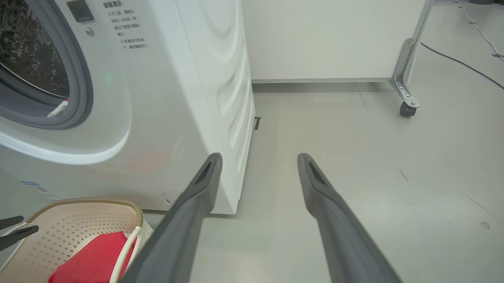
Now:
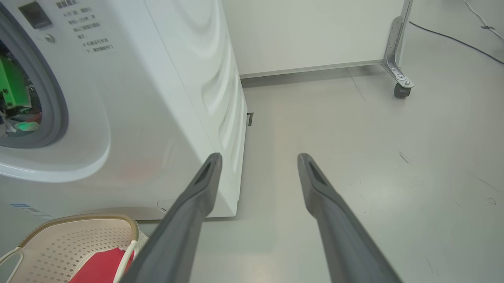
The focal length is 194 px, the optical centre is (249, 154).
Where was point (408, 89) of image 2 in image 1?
[414, 108]
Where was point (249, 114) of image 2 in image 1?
[256, 118]
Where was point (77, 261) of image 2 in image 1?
[78, 243]
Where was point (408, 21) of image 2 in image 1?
[419, 43]
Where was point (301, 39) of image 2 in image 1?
[314, 52]
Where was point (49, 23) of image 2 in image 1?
[91, 19]
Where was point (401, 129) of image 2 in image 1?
[403, 147]
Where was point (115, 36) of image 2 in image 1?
[151, 37]
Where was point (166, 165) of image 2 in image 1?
[177, 158]
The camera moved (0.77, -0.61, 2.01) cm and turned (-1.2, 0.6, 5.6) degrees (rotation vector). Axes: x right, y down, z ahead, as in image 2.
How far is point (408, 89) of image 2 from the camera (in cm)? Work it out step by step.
In image 1: (414, 108)
Lens distortion: too large to triangulate
Estimated depth ~ 65.1 cm
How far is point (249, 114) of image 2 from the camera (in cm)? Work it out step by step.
In image 1: (256, 118)
Lens distortion: small
Corrected for the turn = (256, 118) rotated by (1.2, -0.6, -5.6) degrees = (250, 113)
Parallax in x = 250 - 249 = 1 px, too small to triangulate
Estimated depth ~ 78.9 cm
